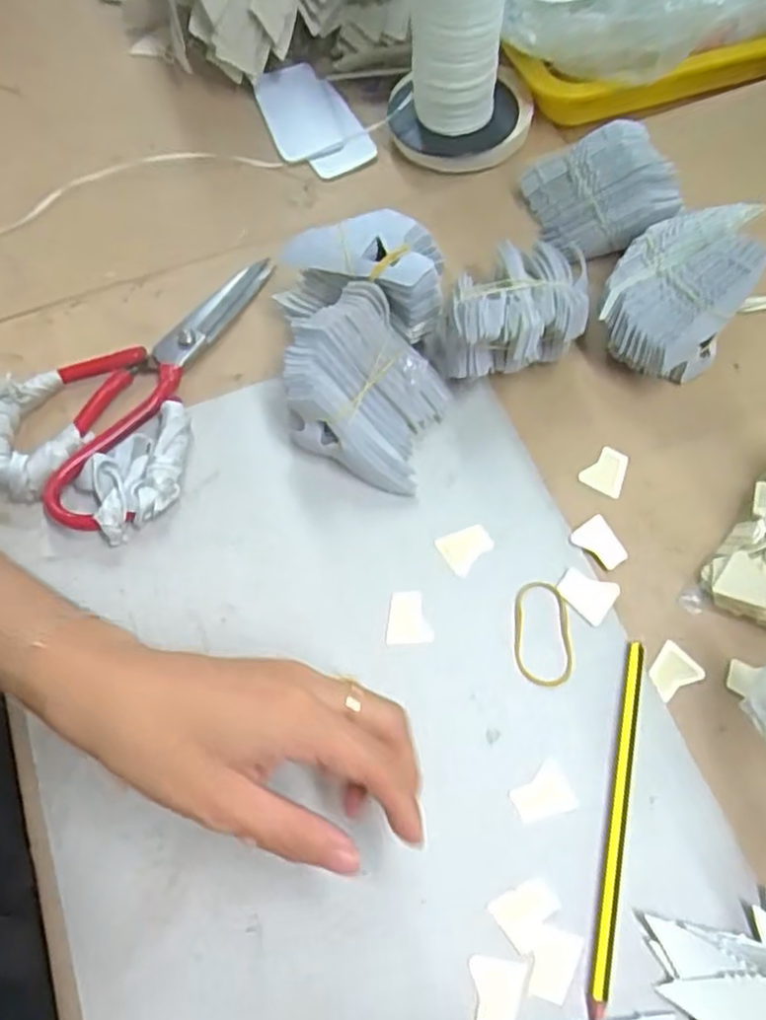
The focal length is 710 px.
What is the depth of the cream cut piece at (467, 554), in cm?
39.0
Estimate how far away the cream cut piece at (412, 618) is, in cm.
37.6
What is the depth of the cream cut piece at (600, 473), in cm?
40.8
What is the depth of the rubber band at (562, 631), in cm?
37.4
